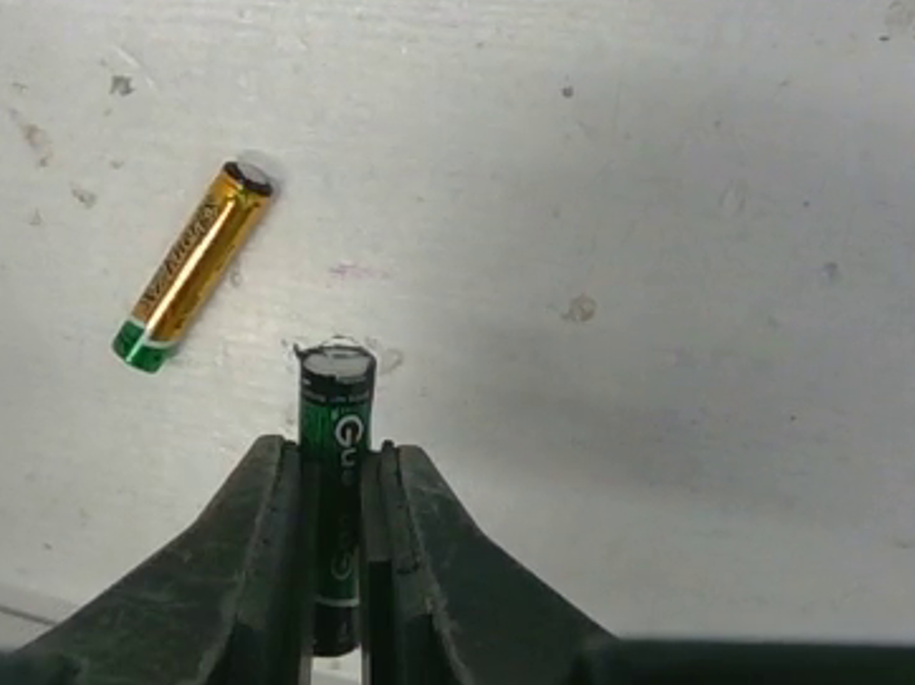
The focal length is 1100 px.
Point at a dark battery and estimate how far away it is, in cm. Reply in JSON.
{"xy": [339, 362], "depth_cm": 14.3}
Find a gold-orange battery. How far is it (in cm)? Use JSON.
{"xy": [213, 236], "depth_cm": 19.9}
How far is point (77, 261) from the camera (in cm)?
21.4
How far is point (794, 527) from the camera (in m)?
0.204
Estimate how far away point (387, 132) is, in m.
0.199
